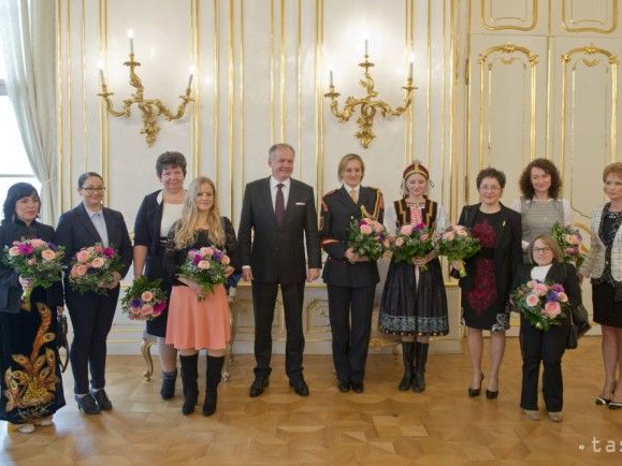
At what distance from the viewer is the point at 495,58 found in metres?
5.96

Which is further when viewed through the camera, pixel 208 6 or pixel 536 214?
pixel 208 6

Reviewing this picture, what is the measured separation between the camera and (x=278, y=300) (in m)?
5.42

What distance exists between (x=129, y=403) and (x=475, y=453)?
2208 mm

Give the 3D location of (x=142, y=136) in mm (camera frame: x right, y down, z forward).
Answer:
(-1420, -810, 5340)

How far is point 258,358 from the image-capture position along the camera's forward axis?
4.30 meters

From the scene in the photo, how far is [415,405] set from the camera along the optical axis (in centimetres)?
408

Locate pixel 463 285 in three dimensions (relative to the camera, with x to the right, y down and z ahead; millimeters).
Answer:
(1008, 344, 4152)

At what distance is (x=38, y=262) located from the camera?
3.39 metres

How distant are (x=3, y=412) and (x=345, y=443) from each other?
6.33 feet

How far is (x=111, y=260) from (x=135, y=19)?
99.8 inches

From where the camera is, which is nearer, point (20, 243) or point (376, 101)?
point (20, 243)

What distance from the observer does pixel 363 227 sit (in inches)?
157

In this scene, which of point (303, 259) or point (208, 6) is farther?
point (208, 6)

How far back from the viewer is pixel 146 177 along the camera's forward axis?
5.37 meters

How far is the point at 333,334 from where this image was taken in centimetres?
435

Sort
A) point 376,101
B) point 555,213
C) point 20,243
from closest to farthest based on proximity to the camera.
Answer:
point 20,243, point 555,213, point 376,101

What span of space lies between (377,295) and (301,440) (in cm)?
185

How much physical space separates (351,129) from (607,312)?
2482 millimetres

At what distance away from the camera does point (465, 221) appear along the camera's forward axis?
4.18 meters

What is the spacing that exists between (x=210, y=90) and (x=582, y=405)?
372 centimetres

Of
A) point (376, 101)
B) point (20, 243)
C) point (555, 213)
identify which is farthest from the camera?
point (376, 101)

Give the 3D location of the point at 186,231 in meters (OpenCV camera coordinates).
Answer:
(-0.73, -0.01, 3.72)
